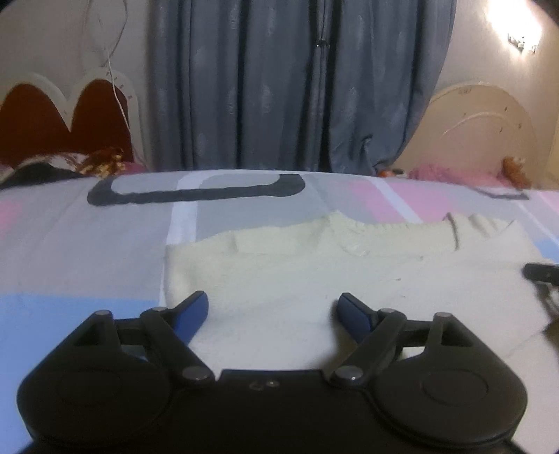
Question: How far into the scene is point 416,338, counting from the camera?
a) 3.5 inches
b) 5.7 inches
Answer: a

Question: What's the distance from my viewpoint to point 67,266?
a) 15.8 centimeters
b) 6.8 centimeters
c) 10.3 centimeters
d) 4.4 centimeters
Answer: a

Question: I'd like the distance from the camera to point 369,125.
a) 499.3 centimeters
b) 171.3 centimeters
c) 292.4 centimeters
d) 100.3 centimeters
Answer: d

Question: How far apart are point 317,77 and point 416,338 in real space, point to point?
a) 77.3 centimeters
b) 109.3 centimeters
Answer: b

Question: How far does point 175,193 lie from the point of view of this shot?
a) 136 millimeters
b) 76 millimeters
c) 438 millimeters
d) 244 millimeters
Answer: d

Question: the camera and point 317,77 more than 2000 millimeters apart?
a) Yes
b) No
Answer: b

